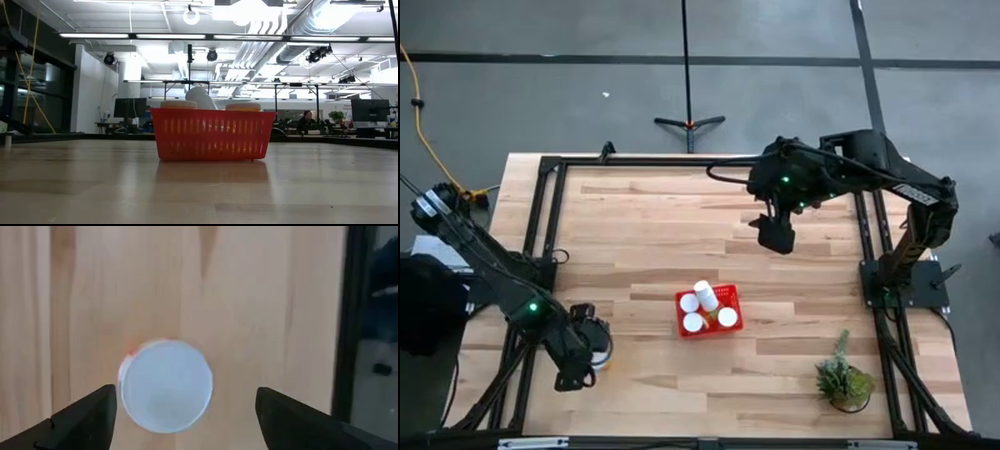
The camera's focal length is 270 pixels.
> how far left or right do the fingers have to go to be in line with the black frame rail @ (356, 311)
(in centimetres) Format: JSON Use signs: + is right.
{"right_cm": 16}
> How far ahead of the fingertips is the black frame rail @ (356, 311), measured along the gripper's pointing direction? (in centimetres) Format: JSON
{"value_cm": 14}
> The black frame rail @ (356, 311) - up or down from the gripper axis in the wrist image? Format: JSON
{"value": "up"}
